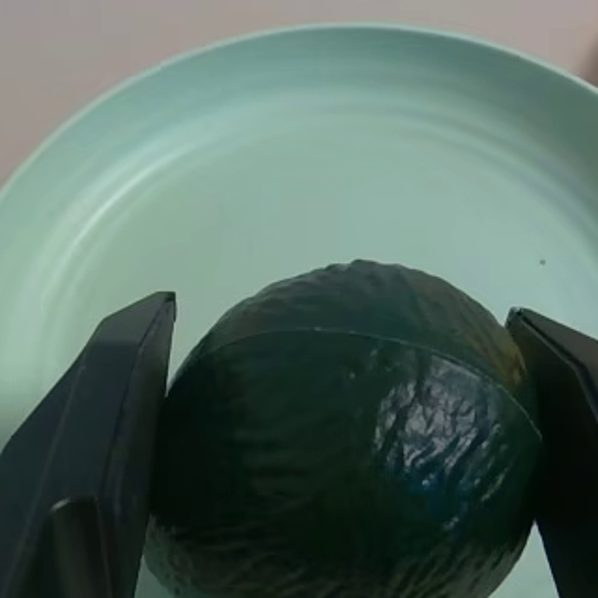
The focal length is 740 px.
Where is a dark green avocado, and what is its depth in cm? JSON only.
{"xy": [342, 445], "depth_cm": 8.8}
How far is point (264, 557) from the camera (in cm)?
8.9
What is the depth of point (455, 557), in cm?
8.9
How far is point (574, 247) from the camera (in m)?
0.19
